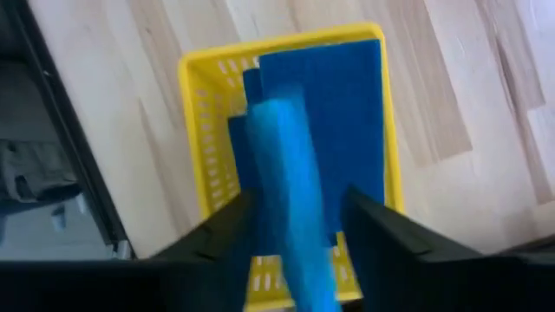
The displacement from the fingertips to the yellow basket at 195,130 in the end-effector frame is 57 mm left, 11 mm up and 61 mm forward.
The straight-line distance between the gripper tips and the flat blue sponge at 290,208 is 12 mm.
